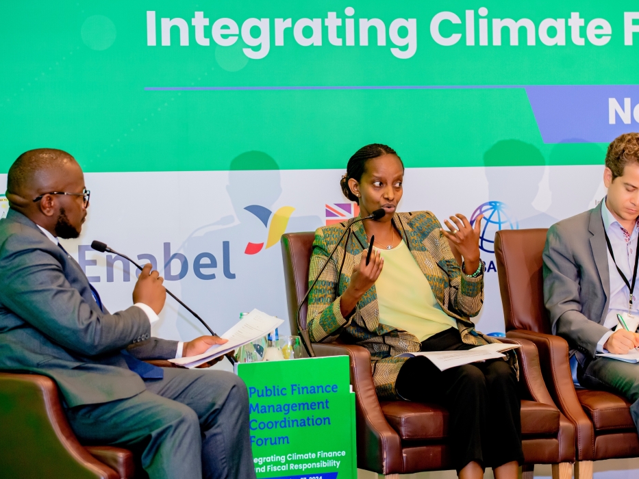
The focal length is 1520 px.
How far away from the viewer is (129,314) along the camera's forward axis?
4.94m

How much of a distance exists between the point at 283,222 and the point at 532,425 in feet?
8.34

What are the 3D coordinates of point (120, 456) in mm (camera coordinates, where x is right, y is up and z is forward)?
(-580, -634, 4461)

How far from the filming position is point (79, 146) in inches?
296

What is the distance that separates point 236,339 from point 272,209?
2.33 m

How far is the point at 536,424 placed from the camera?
561cm

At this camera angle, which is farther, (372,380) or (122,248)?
(122,248)

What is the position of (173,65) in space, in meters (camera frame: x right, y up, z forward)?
(-0.73, 0.87, 7.64)

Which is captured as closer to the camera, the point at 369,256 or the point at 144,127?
the point at 369,256

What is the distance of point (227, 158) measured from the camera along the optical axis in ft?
25.2

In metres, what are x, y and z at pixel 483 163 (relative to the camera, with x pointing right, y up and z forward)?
(0.87, 0.41, 8.07)

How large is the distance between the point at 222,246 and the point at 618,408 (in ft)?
8.50

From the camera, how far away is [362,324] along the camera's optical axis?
620 centimetres

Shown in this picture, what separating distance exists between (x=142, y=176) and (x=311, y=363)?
2.38m

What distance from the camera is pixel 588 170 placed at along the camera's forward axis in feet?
27.0

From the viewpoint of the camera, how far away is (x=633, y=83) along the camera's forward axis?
8.27m

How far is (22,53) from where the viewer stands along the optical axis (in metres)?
7.46

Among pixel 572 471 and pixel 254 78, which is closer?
pixel 572 471

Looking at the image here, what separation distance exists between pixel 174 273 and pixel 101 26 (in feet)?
4.20

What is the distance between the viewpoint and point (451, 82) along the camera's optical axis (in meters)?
8.02

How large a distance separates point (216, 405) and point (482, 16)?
3618 mm
